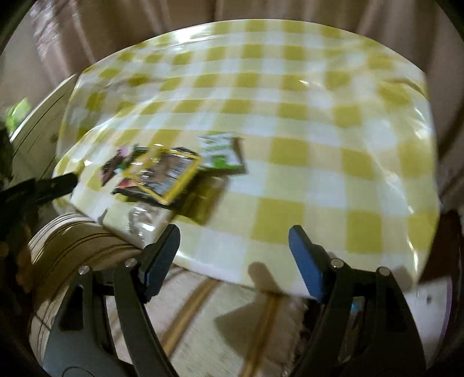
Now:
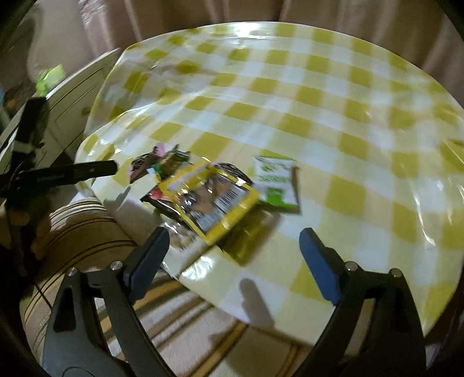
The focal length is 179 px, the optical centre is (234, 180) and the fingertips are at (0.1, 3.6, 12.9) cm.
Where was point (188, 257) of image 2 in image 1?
[157, 229]
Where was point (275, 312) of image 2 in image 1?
[241, 260]
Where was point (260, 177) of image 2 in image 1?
[204, 149]
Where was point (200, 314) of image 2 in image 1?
[172, 277]
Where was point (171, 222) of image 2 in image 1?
[139, 204]
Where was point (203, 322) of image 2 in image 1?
[175, 283]
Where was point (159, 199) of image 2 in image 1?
[126, 187]
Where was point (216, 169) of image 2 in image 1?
[167, 150]
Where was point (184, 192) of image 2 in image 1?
[142, 172]
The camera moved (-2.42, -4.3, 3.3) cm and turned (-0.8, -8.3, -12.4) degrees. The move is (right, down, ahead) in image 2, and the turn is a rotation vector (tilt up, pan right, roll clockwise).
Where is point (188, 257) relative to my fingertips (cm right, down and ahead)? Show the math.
In image 1: (157, 229)
Lens distortion: too large to triangulate
Estimated depth: about 16.6 cm
Right of the camera: about -4.7 cm
Down from the camera: about 7.9 cm
From the fingertips = (right, down, depth) - fingertips = (-4.7, 7.9, 16.6) - (0.1, 3.6, 12.9) = (-4.8, 4.3, 3.7) cm
Would closing now pinch that exact spot? no
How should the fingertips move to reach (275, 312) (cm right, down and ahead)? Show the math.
In image 1: (241, 260)
Lens distortion: too large to triangulate
Estimated depth: about 13.2 cm
Right of the camera: about 3.9 cm
Down from the camera: about 12.5 cm
From the fingertips = (right, down, depth) - fingertips = (3.9, 12.5, 13.2) - (0.1, 3.6, 12.9) = (3.8, 8.9, 0.3) cm
Would closing now pinch that exact spot? no
